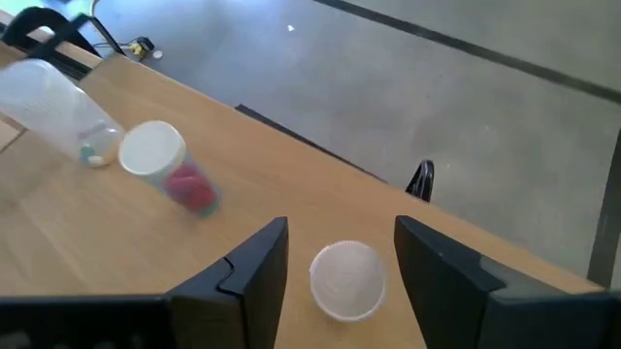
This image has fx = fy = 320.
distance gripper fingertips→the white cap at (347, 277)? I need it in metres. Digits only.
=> 0.017
